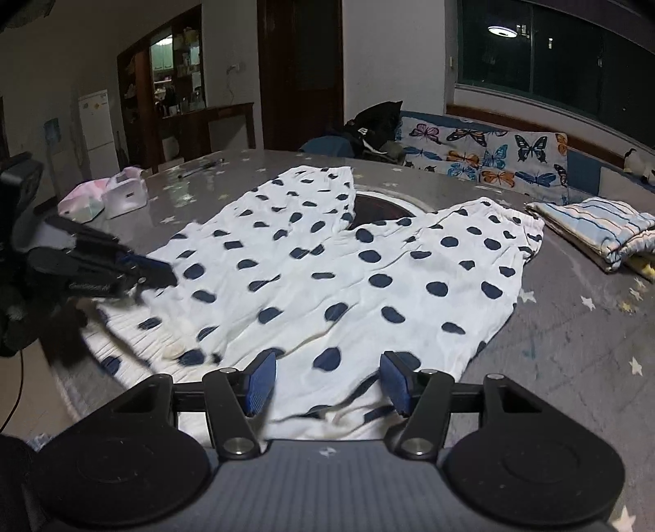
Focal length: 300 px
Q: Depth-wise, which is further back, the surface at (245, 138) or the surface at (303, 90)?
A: surface at (245, 138)
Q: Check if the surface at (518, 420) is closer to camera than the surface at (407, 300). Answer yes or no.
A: Yes.
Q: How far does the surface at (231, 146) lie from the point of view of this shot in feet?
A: 9.6
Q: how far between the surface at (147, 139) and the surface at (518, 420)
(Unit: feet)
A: 14.9
